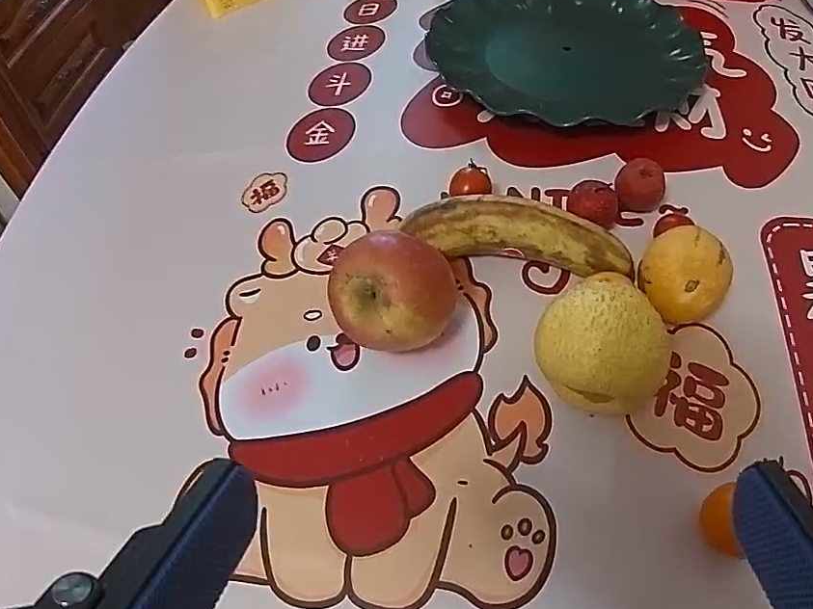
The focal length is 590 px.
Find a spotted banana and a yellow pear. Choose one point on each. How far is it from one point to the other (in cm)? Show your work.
Spotted banana: at (521, 232), depth ≈ 34.0 cm
Yellow pear: at (603, 343), depth ≈ 25.7 cm
Offset in the image plane ≈ 6.6 cm
Depth offset = 34.0 − 25.7 = 8.3 cm
Straight-line distance = √(offset in the image plane² + depth offset²) = √(6.6² + 8.3²) = 10.6 cm
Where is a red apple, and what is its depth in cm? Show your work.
Position in the image: (392, 290)
Edges: (332, 314), (451, 270)
Size in the image = √((451 − 332)² + (314 − 270)²) = 127 px
Physical size ≈ 6.7 cm
Depth = focal length × physical size / size in the image = 590 × 6.7 / 127 = 31.1 cm
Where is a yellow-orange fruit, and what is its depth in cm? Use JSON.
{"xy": [685, 271], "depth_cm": 30.3}
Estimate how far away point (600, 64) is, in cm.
46.6
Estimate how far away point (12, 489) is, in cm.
28.4
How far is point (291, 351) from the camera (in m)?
0.34
